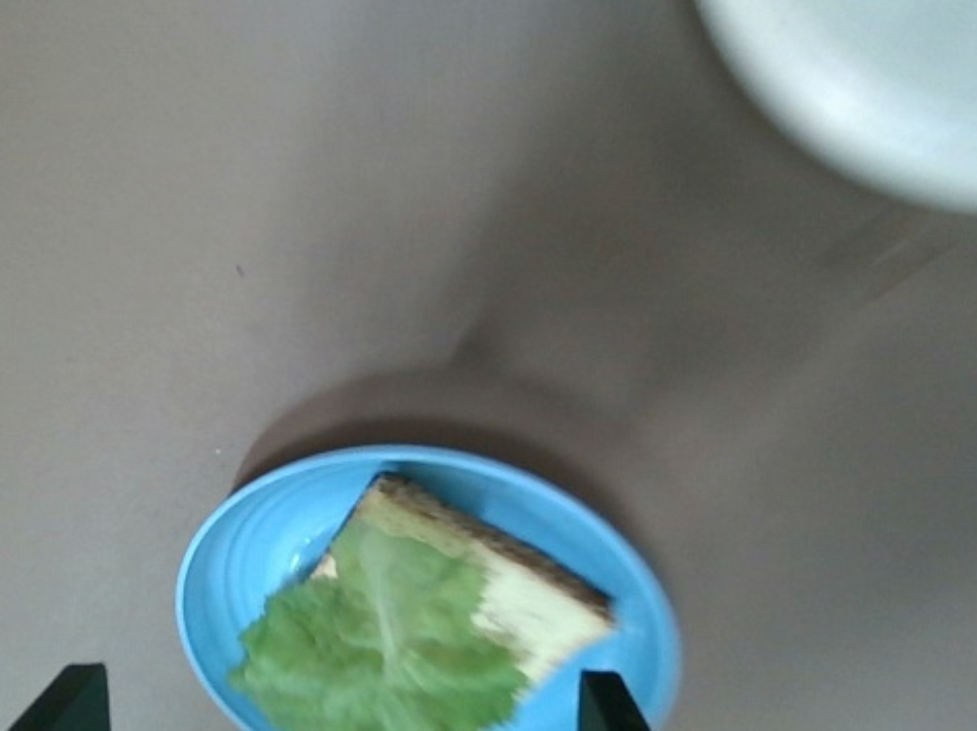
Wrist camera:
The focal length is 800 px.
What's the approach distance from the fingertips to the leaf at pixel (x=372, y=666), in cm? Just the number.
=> 14.0
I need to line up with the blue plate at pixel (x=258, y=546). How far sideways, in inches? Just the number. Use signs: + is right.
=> -1.7
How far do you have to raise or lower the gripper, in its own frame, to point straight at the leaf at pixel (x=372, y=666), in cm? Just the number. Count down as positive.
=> 6.2
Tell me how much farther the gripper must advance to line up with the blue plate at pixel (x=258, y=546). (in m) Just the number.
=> 0.146
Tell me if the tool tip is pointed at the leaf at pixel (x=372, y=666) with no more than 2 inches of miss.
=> no
